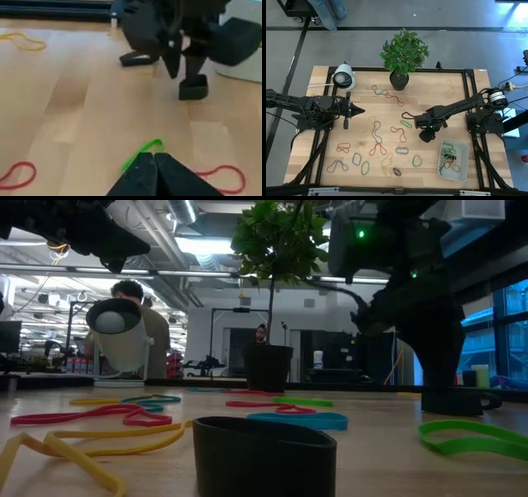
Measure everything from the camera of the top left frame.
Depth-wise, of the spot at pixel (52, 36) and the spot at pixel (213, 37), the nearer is the spot at pixel (213, 37).
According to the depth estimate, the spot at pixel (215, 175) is 0.39m from the camera.
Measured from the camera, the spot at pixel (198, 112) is 0.48m away.
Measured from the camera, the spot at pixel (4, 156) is 0.40m away.
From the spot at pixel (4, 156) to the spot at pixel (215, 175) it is 0.24m.
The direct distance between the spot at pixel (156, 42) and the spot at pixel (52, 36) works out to 0.33m.
